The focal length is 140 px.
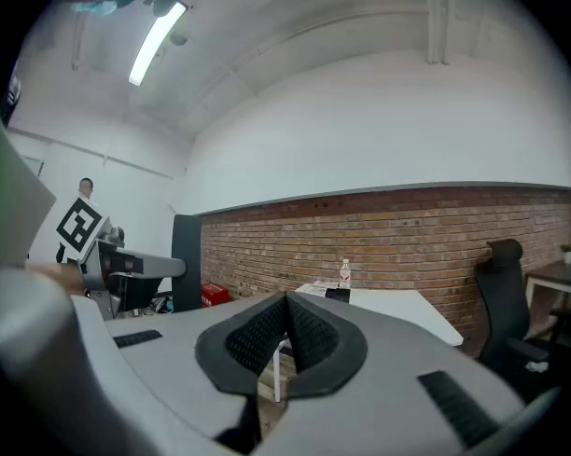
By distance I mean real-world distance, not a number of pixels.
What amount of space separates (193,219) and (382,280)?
1.078 m

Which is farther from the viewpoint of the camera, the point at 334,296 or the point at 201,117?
the point at 201,117

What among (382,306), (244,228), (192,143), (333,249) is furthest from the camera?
(192,143)

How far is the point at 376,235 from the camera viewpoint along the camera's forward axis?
0.876 m

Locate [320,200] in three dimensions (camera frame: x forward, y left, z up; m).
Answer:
(1.109, -0.283, 0.218)

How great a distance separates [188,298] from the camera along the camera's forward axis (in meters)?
0.181

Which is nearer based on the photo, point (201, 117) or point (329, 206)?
point (329, 206)

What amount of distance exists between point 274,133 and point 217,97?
1.526 meters

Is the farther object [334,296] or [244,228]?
[244,228]

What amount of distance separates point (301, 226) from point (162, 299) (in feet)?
7.332

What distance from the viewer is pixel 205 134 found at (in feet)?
7.086

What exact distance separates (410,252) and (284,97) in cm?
194.8

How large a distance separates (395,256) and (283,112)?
1.677 metres

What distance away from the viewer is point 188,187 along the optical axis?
2120 mm

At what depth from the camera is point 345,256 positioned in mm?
967

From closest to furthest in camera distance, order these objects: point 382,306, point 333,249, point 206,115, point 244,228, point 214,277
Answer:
1. point 382,306
2. point 333,249
3. point 244,228
4. point 214,277
5. point 206,115

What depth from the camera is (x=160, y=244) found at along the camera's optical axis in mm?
1986

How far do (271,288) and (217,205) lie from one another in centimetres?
111.4

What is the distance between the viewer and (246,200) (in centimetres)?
132.3

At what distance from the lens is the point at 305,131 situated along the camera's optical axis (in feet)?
3.533

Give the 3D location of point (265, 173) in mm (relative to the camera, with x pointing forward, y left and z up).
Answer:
(1237, 185, 498)

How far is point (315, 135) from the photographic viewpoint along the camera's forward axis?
1.022 meters

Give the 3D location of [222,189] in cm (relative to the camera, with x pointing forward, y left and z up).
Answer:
(155.5, 74.7, 45.0)
